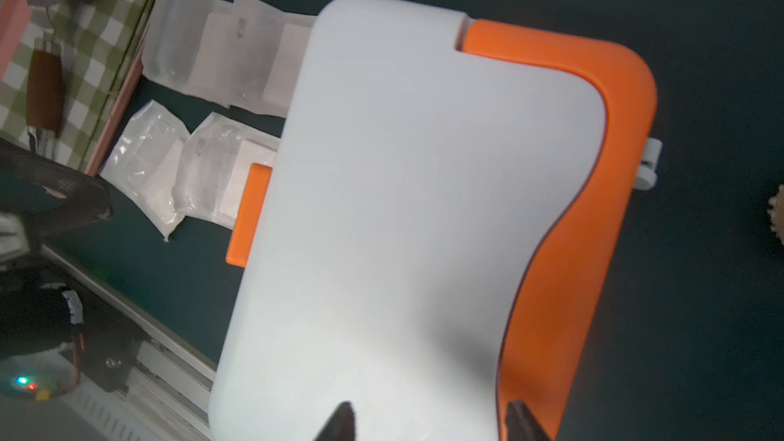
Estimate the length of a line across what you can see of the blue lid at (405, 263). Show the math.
True span ≈ 14.9 cm
Edges: (258, 221), (591, 318)
Apparent span = √((591 - 258)² + (318 - 221)²) = 347 px
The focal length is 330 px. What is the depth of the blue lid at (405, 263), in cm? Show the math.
Depth = focal length × true span / apparent span = 330 × 14.9 / 347 = 14.2 cm
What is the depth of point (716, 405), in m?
0.244
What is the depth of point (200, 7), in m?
0.339
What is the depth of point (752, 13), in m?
0.247
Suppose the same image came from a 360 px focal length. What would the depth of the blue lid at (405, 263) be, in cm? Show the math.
Depth = focal length × true span / apparent span = 360 × 14.9 / 347 = 15.5 cm
